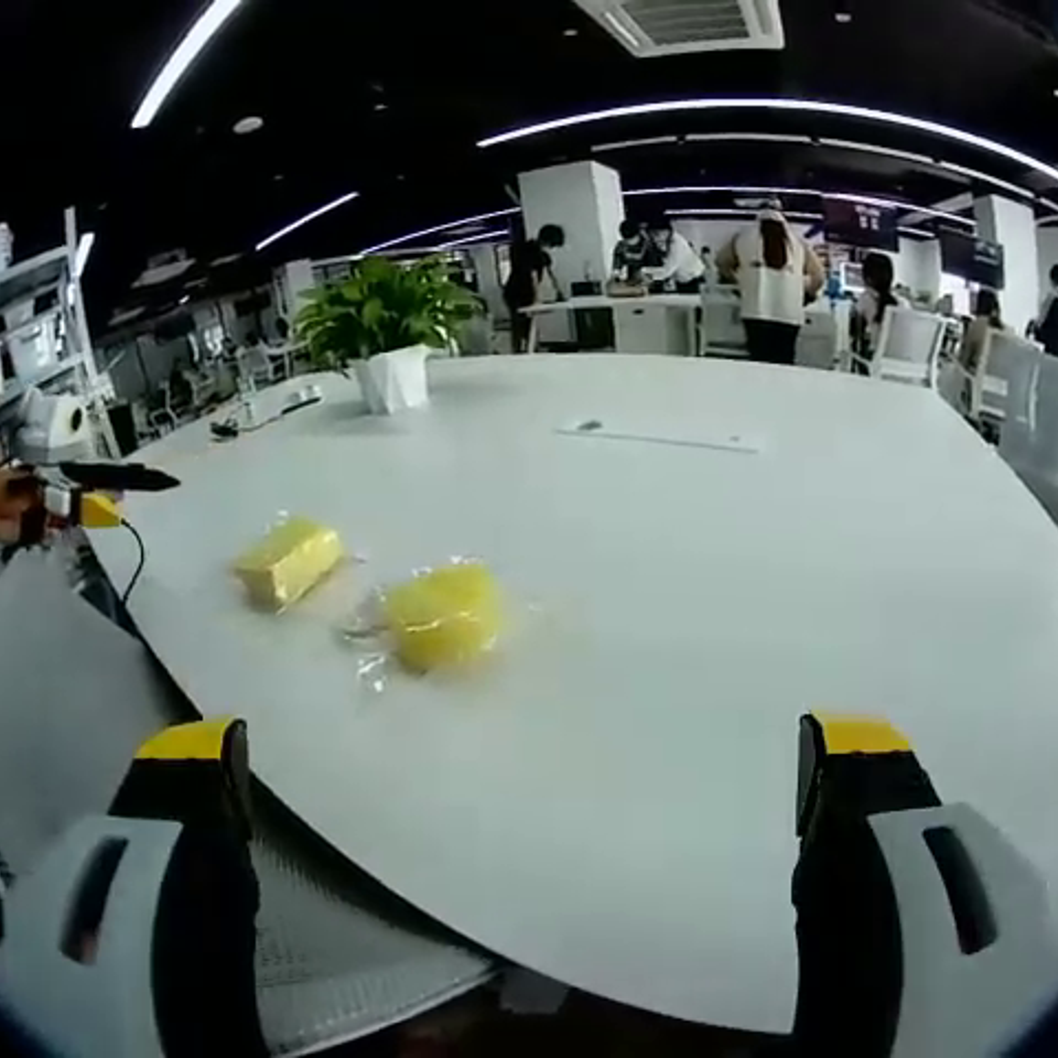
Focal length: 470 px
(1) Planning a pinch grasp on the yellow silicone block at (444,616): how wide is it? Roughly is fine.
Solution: roughly 8 centimetres
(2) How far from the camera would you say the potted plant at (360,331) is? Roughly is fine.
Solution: roughly 80 centimetres
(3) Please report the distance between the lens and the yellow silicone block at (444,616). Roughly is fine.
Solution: roughly 30 centimetres
